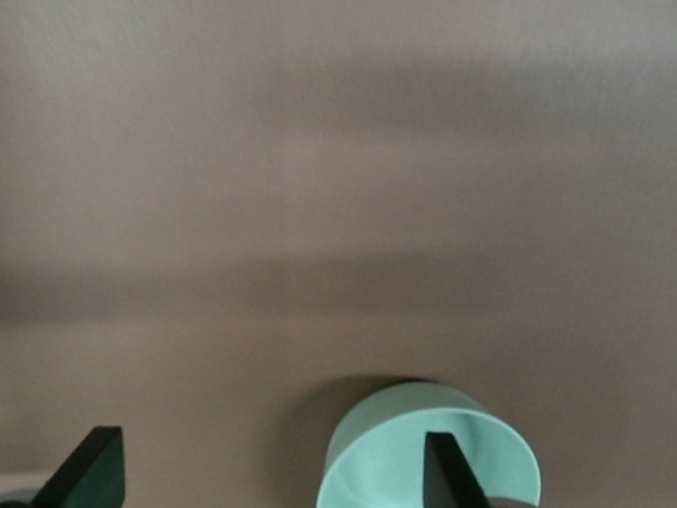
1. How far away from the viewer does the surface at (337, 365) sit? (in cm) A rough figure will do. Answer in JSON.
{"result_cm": 32}
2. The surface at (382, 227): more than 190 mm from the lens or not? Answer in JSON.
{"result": true}
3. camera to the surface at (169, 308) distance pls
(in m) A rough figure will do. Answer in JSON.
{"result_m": 0.29}
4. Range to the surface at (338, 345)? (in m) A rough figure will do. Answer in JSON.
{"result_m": 0.31}
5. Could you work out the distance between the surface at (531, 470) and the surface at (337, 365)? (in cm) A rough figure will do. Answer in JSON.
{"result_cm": 11}
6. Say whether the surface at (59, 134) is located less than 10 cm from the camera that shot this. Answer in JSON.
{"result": false}
